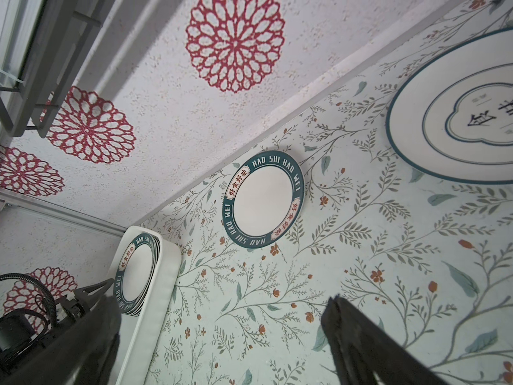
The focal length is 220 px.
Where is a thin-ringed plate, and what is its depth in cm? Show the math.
Location: (264, 194)
Endpoints: (234, 240), (292, 157)
Size in the image = sqrt((292 - 234)^2 + (240 - 157)^2) = 101 px
Physical size ≈ 17.6 cm
Distance from the camera = focal length * physical size / size in the image = 220 * 17.6 / 101 = 38.3 cm
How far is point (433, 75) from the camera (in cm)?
28.0
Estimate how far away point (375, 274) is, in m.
0.25
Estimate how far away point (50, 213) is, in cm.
69.6
